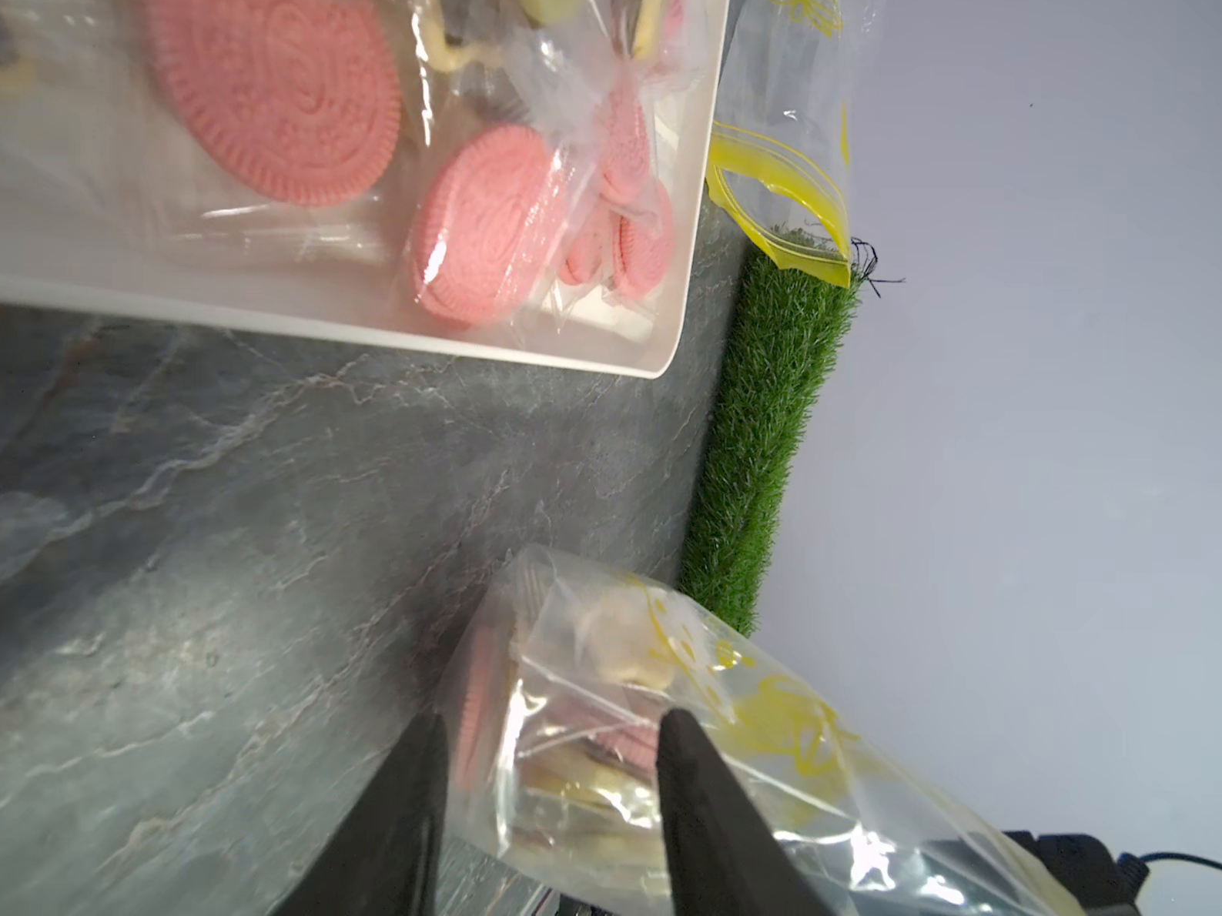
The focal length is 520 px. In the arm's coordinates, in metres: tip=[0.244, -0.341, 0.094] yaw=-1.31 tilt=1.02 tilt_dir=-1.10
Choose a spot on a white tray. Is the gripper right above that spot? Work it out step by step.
White tray: at (30, 256)
Where the gripper would land: (301, 615)
Gap right in the image ≈ -0.038 m
Gap up in the image ≈ 0.079 m
Image right, in the arm's axes = (cos(yaw), sin(yaw)) = (cos(-1.31), sin(-1.31)) = (0.258, -0.966)
Image up, in the arm's axes = (-sin(yaw), cos(yaw)) = (0.966, 0.258)
Move = gap right * image right + gap up * image up = -0.038 * (0.258, -0.966) + 0.079 * (0.966, 0.258) = (0.067, 0.057) m
Goal = tip + move = (0.244, -0.341) + (0.067, 0.057) = (0.311, -0.284) m
Length of the move = sqrt(0.067^2 + 0.057^2) = 0.088 m
Lined up (within 0.02 m)? 0.088 >= 0.02, so no
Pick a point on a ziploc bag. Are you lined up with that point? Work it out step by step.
Ziploc bag: at (805, 38)
Where the gripper would land: (301, 615)
Gap right in the image ≈ 0.315 m
Gap up in the image ≈ 0.205 m
Image right, in the arm's axes = (cos(yaw), sin(yaw)) = (cos(-1.31), sin(-1.31)) = (0.258, -0.966)
Image up, in the arm's axes = (-sin(yaw), cos(yaw)) = (0.966, 0.258)
Move = gap right * image right + gap up * image up = 0.315 * (0.258, -0.966) + 0.205 * (0.966, 0.258) = (0.279, -0.251) m
Goal = tip + move = (0.244, -0.341) + (0.279, -0.251) = (0.523, -0.592) m
Length of the move = sqrt(0.279^2 + (-0.251)^2) = 0.375 m
Lined up (within 0.02 m)? 0.375 >= 0.02, so no
